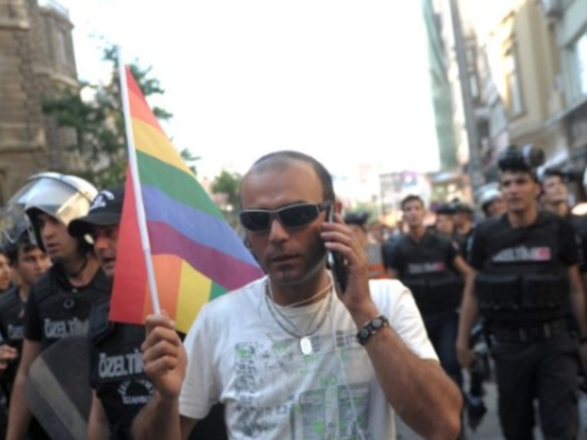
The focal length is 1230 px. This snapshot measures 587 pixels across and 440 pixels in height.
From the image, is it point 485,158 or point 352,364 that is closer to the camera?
point 352,364

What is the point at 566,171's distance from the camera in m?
10.1

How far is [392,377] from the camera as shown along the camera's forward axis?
9.08 feet

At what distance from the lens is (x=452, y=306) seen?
9.73 metres

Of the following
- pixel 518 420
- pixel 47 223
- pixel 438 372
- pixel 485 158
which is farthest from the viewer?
pixel 485 158

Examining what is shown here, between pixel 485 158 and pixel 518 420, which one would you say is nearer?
pixel 518 420

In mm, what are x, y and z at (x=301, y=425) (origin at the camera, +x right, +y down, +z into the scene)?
(18, 482, 2876)

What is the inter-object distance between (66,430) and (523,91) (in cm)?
3102

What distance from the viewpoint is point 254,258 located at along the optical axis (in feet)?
13.9

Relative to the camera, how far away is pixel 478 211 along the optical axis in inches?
719

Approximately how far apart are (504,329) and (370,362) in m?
3.86

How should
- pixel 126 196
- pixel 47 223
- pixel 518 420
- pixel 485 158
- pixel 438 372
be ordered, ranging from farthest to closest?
1. pixel 485 158
2. pixel 518 420
3. pixel 47 223
4. pixel 126 196
5. pixel 438 372

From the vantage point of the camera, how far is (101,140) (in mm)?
38530

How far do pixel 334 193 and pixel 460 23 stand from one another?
1917 centimetres

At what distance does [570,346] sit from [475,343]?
14.3ft

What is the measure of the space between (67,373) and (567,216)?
15.0ft

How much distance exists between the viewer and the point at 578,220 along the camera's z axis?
7.12 meters

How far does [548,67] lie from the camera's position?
31452mm

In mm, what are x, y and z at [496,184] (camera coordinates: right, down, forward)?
(2322, -408, 14103)

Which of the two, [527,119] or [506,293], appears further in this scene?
[527,119]

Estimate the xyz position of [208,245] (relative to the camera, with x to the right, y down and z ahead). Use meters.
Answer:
(-0.26, 0.08, 3.78)

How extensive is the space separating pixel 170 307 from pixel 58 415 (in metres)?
1.16

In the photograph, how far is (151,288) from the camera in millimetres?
3051
